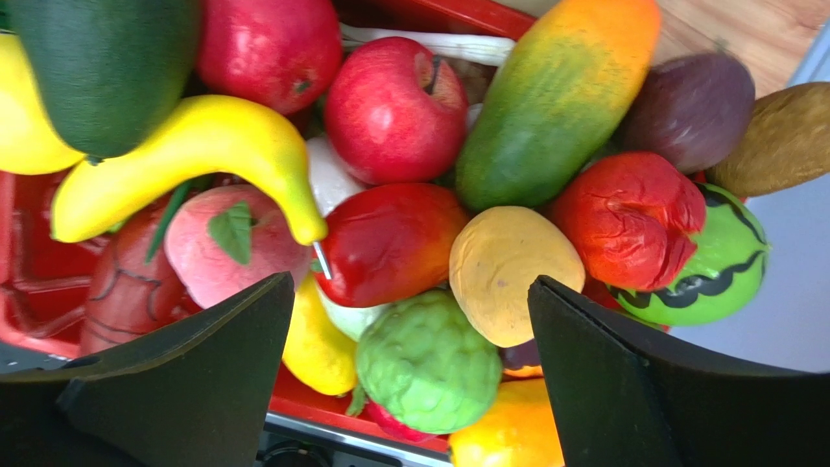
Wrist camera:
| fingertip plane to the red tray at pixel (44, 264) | 2.8 in |
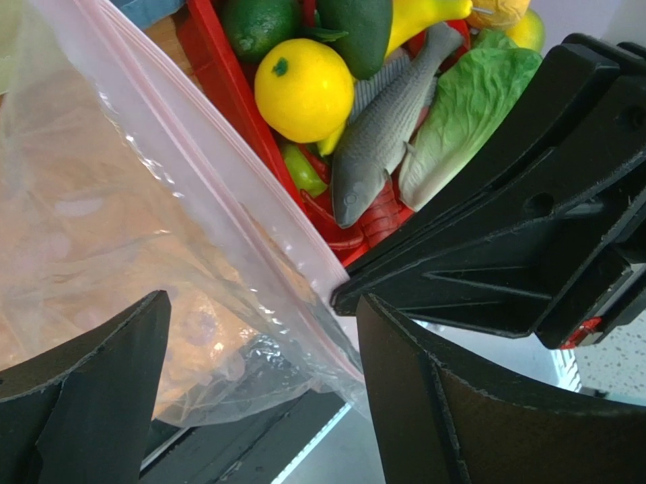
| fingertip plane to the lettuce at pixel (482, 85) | 10.6 in |
